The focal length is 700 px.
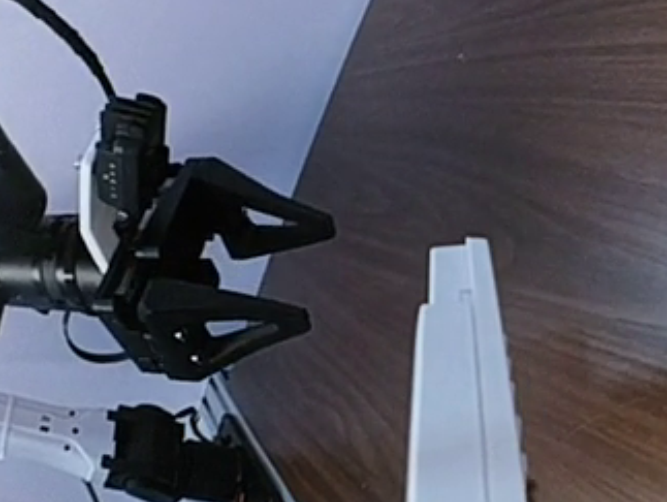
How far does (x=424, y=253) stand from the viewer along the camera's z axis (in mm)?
519

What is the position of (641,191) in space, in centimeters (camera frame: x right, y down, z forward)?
(16.0, -3.2, 34.2)

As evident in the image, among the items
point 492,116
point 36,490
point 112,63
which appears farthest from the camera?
point 36,490

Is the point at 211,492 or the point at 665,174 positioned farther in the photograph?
the point at 211,492

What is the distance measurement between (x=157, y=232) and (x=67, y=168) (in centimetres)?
49.5

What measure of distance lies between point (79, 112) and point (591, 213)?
0.614 m

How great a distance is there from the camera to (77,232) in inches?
14.47

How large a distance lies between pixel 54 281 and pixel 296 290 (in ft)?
1.227

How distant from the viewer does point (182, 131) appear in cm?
82.2

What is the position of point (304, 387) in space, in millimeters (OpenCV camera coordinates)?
(-28, 125, 641)

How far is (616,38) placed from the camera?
1.289 ft

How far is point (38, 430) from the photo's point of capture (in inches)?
23.22

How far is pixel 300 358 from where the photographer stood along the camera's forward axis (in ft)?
2.184

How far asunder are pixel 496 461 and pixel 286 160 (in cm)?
80.4

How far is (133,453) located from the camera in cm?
62.5

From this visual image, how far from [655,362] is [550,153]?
0.165 metres

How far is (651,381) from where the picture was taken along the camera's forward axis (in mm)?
302

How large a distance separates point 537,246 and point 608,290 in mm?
69

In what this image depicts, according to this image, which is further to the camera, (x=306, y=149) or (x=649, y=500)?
(x=306, y=149)

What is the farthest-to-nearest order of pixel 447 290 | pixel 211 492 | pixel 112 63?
pixel 112 63
pixel 211 492
pixel 447 290

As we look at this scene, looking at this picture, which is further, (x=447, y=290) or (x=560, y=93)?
(x=560, y=93)

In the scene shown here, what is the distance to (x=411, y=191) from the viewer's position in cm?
56.9

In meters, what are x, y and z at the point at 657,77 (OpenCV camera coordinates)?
(0.178, -0.098, 0.353)
